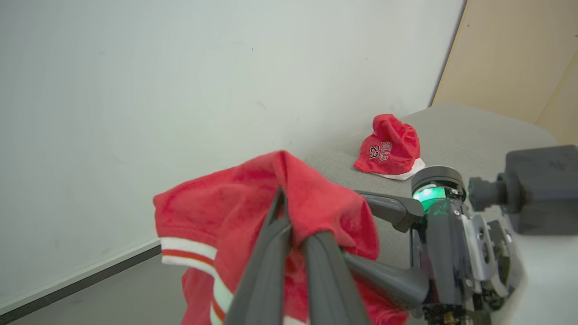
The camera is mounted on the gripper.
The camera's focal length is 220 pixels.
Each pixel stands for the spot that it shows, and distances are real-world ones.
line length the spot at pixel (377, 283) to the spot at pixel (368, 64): 105.4 cm
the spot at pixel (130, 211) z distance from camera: 62.6 cm
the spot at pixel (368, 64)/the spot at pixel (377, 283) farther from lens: The spot at pixel (368, 64)
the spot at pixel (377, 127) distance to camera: 54.1 cm
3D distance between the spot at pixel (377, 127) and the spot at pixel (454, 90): 116.9 cm
